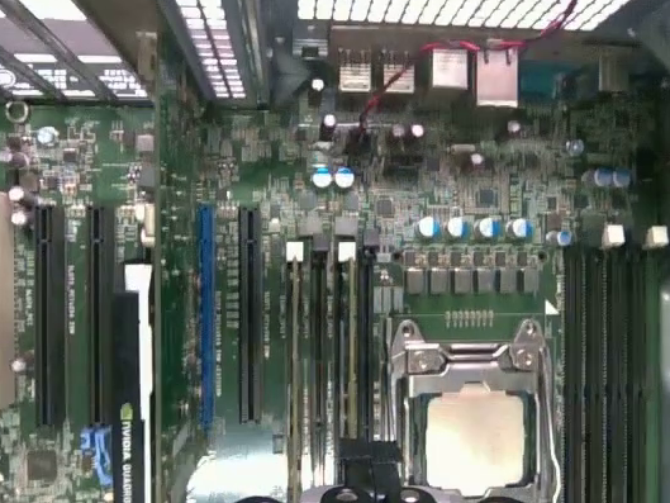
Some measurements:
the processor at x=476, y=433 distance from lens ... 215mm
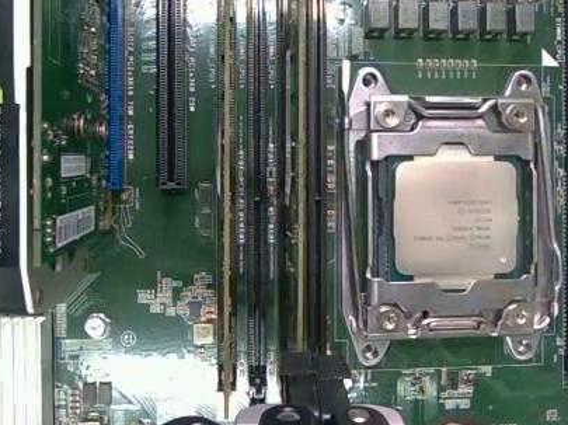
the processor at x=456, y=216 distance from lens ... 188mm
